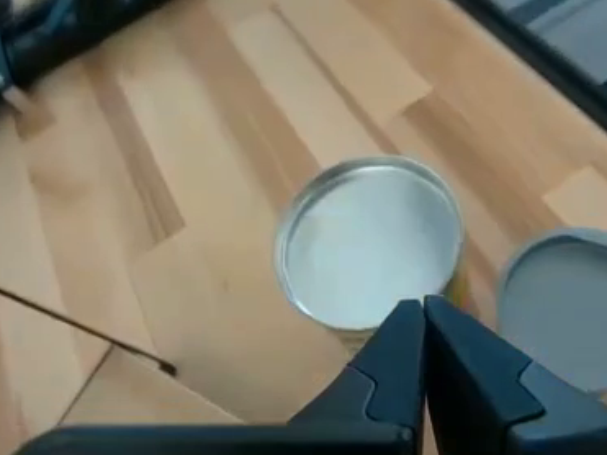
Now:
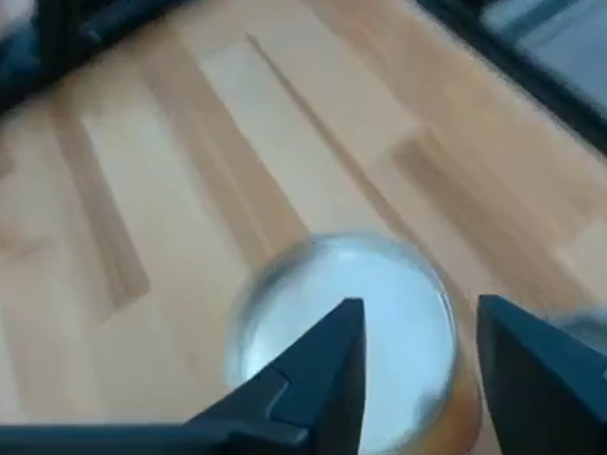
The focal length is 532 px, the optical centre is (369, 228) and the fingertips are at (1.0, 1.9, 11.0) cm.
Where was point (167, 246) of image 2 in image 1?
[200, 189]
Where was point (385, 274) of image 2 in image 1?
[404, 188]
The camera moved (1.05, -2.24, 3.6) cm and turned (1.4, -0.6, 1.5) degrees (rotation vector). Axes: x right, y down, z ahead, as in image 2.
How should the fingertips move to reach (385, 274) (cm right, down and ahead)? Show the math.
In image 1: (404, 188)
Lens distortion: small
Without the rotation = (404, 188) rotated by (-1.4, 0.6, -1.5) degrees = (409, 200)
Shift in y = 200 - 274 = -74 px
Pixels from centre = 200 - 228 = -28 px
Depth = (focal length × move down - pixels from centre × move ahead) / shift = (532 × (-2.24) - (-28) × 3.6) / (-74) = (-1191.68 - (-100.8)) / (-74) = -1090.88 / (-74) = 14.7 cm
Right of the camera = (x - centre x) × depth / focal length = (385 - 369) × 14.7 / 532 = 0.4 cm
Down from the camera = (y - centre y) × depth / focal length = (274 - 228) × 14.7 / 532 = 1.3 cm
From the fingertips = (right, down, depth) - fingertips = (0.4, 1.3, 14.7) - (1.0, 1.9, 11.0) = (-0.6, -0.6, 3.7) cm
Between the fingers? no
